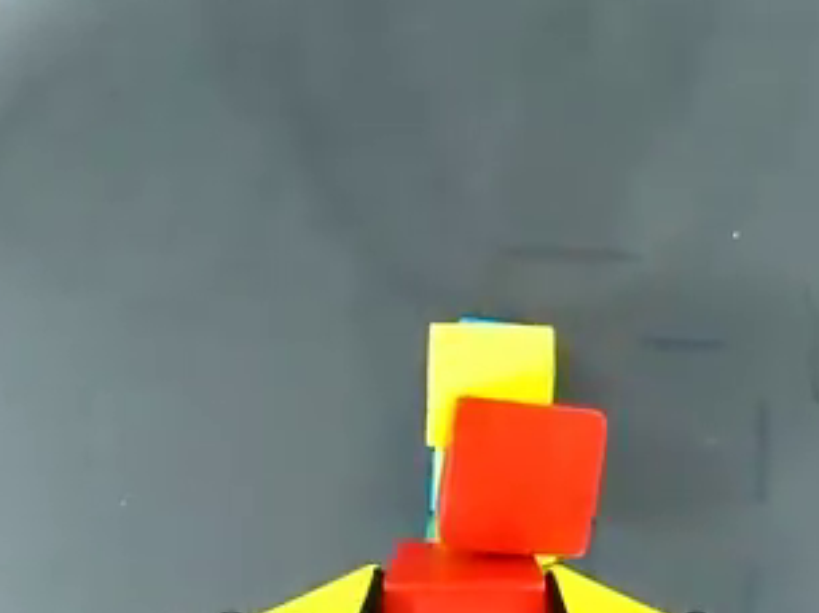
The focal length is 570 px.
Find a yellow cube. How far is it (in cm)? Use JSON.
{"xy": [476, 358], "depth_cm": 13.5}
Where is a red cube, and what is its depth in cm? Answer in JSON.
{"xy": [524, 466], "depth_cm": 10.6}
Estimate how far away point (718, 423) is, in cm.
23.0
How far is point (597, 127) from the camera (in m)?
0.23
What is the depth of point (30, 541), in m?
0.21
